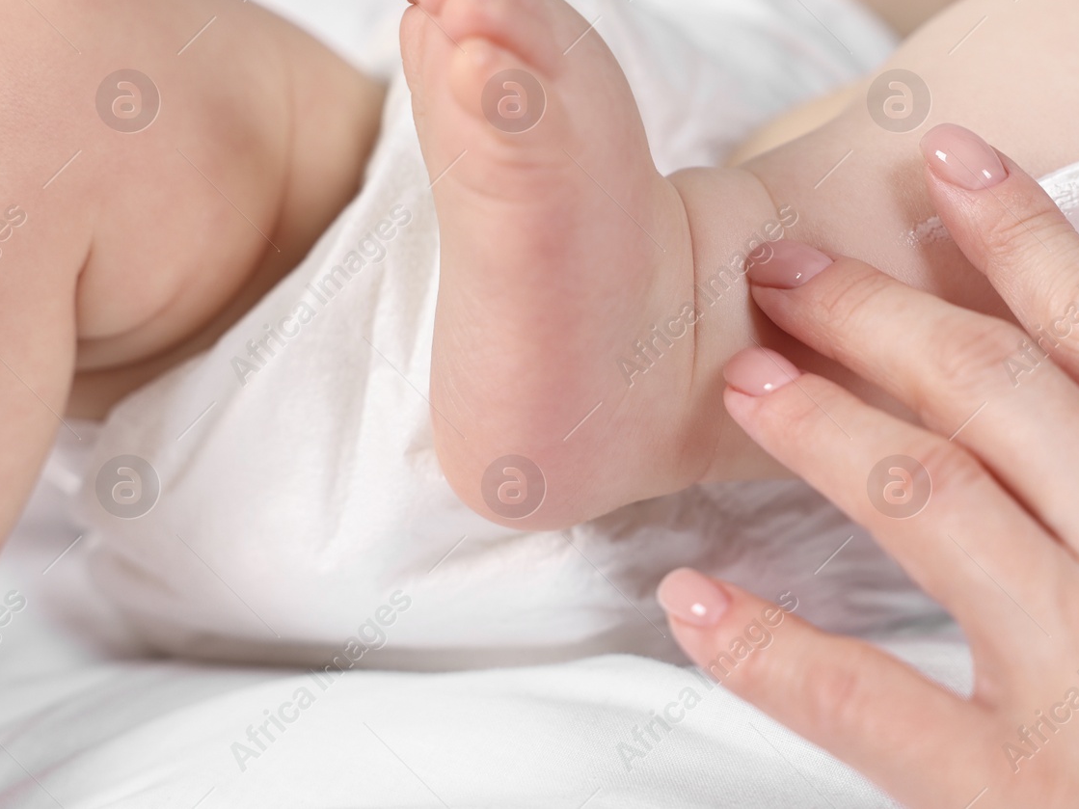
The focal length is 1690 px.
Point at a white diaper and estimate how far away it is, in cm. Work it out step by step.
Position in the image: (352, 408)
Endpoints: (167, 649), (889, 44)
Span in pixels = √((889 - 167)² + (649 - 44)²) = 942 px
Actual span ≈ 17.3 cm
Distance = focal length · actual span / span in pixels = 1690 · 17.3 / 942 = 31.0 cm
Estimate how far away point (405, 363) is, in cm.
30.1
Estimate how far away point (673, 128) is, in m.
0.348
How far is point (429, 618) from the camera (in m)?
0.313
